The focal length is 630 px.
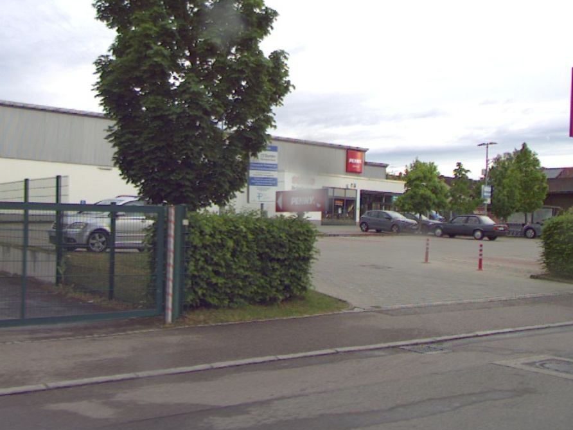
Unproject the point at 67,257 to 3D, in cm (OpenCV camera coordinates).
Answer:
(-480, 89, 1331)

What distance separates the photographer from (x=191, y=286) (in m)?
10.4

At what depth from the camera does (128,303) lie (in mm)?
9051

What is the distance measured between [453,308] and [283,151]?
46880 millimetres

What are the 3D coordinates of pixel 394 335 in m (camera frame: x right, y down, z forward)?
(1.46, 1.62, 9.30)

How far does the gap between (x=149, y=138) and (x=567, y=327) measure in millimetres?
7685

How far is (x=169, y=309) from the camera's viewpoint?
946 cm

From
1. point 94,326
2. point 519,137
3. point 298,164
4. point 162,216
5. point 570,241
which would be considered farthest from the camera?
point 298,164

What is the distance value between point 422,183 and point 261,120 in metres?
29.7

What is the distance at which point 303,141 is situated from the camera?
59.9 m

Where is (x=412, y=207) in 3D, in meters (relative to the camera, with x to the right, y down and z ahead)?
(7.63, -0.45, 41.91)

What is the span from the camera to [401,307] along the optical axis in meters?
11.5

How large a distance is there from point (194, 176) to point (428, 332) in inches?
220

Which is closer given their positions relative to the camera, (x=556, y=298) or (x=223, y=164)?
(x=223, y=164)

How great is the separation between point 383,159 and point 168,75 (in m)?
55.6

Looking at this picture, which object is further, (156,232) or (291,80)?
(291,80)

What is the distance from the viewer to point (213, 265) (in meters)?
10.9

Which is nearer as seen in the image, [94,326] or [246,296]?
[94,326]

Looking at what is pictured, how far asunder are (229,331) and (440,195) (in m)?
35.5

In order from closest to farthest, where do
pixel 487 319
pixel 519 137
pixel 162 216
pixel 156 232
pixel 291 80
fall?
1. pixel 156 232
2. pixel 162 216
3. pixel 487 319
4. pixel 291 80
5. pixel 519 137

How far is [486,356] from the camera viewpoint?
809 centimetres

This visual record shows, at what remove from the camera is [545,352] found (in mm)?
8460

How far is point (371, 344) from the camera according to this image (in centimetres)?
873
